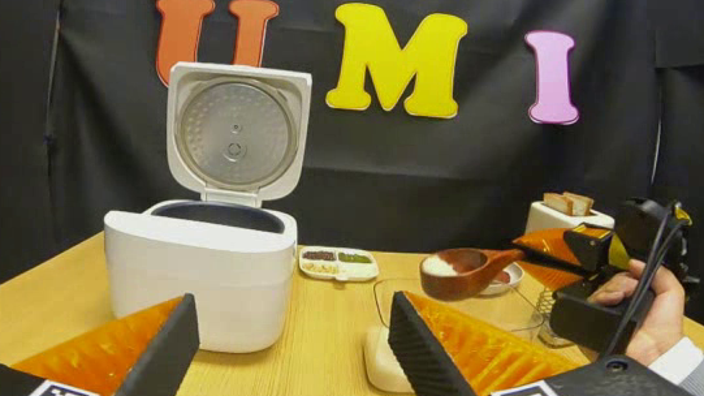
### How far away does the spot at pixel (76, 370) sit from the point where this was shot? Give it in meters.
0.087 meters.

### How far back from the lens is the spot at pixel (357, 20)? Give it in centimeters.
87.5 centimeters.

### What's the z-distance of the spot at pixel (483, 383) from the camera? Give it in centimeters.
9.6 centimeters.

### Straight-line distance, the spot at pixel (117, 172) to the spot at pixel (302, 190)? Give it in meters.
0.454 meters.

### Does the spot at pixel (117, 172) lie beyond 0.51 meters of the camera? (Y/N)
Y.

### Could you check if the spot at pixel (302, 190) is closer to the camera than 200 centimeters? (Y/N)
Y.

